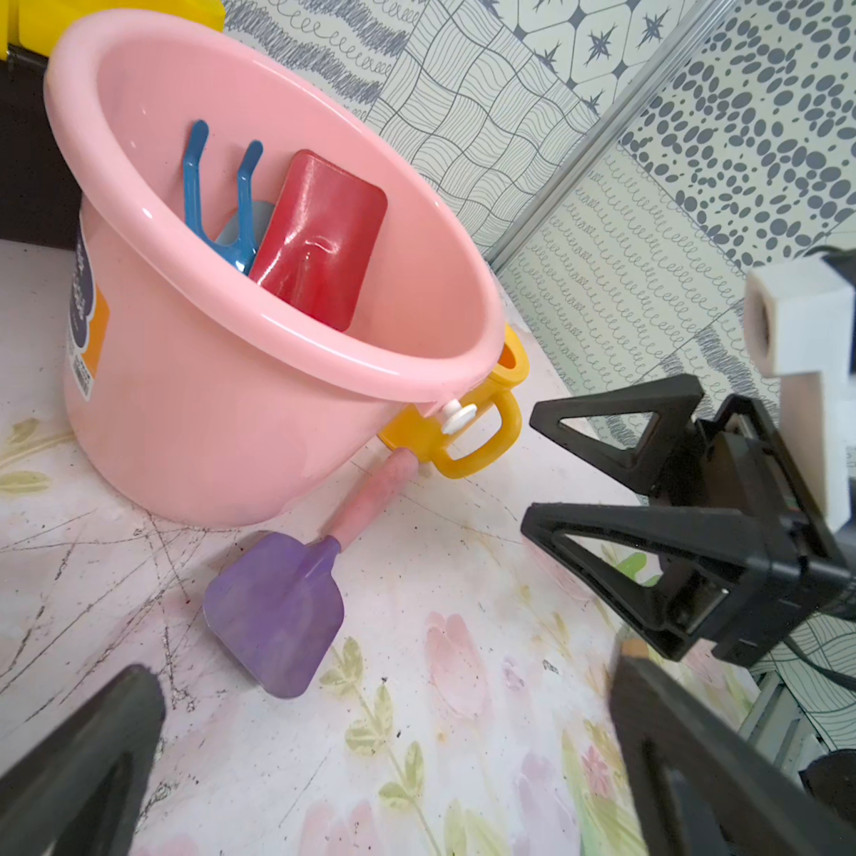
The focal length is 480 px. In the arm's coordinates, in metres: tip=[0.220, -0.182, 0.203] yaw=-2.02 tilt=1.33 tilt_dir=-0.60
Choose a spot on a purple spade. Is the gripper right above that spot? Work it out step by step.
Purple spade: at (274, 601)
Going straight down, the gripper lands at: (151, 837)
Offset right in the picture: about 0.032 m
Offset up in the picture: about 0.103 m
Picture right, in the arm's axes = (cos(yaw), sin(yaw)) = (cos(-2.02), sin(-2.02)) = (-0.434, -0.901)
Picture up, in the arm's axes = (-sin(yaw), cos(yaw)) = (0.901, -0.434)
Move = offset right * picture right + offset up * picture up = 0.032 * (-0.434, -0.901) + 0.103 * (0.901, -0.434) = (0.079, -0.074) m
Target = tip + move = (0.220, -0.182) + (0.079, -0.074) = (0.299, -0.256) m
Length of the move = sqrt(0.079^2 + (-0.074)^2) = 0.108 m
Lined up (within 0.02 m)? 0.108 >= 0.02, so no
